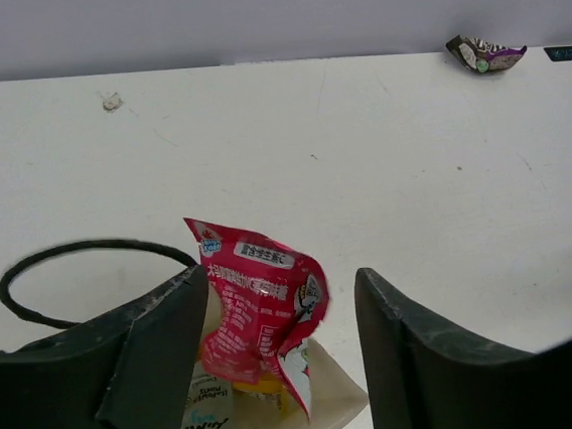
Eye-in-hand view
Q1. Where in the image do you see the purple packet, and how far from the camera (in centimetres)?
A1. column 485, row 54, 60cm

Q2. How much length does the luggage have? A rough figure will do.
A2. not in view

